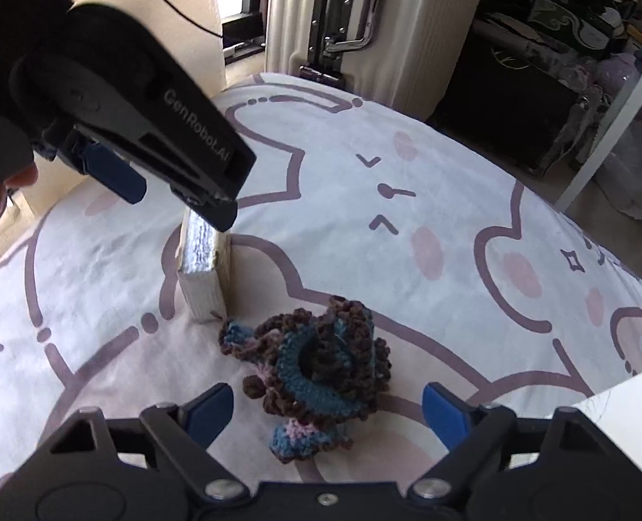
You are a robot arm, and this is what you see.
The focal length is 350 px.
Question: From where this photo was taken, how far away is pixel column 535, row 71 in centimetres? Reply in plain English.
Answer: 55.4 cm.

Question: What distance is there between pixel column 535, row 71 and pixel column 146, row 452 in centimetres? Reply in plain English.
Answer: Roughly 81.6 cm in a straight line.

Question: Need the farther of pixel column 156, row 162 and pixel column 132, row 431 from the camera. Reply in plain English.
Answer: That's pixel column 156, row 162.

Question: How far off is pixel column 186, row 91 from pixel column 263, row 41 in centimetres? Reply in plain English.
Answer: About 64.5 cm, straight-line.

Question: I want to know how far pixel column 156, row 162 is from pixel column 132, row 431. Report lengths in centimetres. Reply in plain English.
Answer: The distance is about 8.7 cm.

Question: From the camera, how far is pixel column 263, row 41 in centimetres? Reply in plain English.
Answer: I'd say 59.4 cm.

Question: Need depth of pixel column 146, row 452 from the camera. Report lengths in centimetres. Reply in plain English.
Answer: It's 7.5 cm away.

